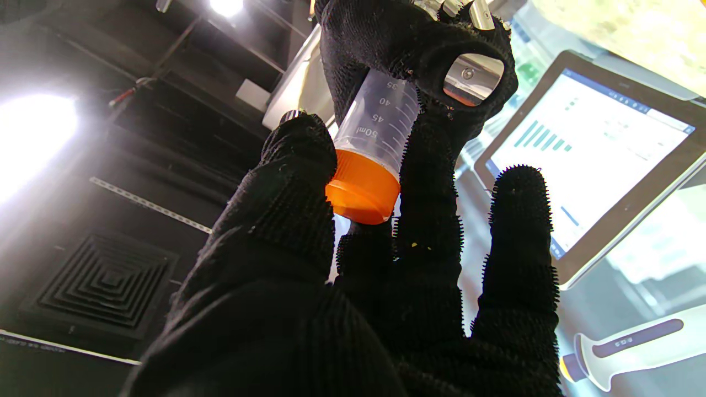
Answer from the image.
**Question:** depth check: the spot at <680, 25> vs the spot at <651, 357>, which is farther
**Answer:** spot at <651, 357>

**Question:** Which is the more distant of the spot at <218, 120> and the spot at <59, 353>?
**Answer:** spot at <218, 120>

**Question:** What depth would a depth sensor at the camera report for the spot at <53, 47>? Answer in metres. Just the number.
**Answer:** 2.99

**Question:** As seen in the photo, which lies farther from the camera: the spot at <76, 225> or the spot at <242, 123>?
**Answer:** spot at <242, 123>

